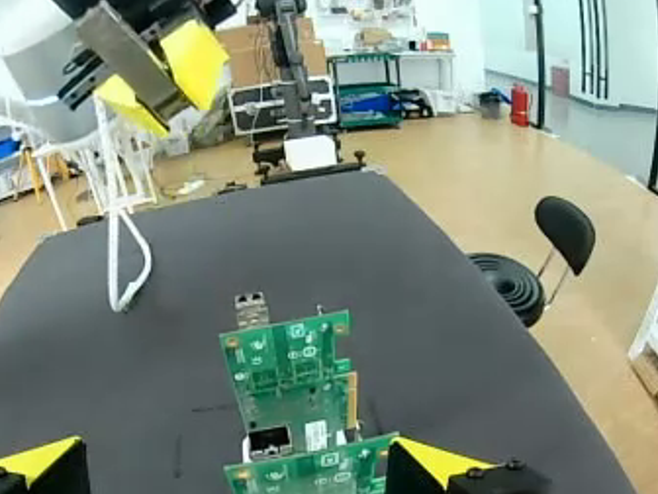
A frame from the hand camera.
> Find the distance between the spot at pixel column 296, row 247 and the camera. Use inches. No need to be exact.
22 in, roughly.
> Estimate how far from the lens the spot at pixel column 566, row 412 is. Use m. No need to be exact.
Maybe 0.30 m.
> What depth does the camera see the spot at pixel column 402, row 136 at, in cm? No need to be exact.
About 352 cm from the camera.
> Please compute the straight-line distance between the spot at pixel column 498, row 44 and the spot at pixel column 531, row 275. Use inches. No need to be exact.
About 157 in, straight-line.
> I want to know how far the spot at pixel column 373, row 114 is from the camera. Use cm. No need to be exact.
Looks like 376 cm.
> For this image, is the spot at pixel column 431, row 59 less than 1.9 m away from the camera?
No
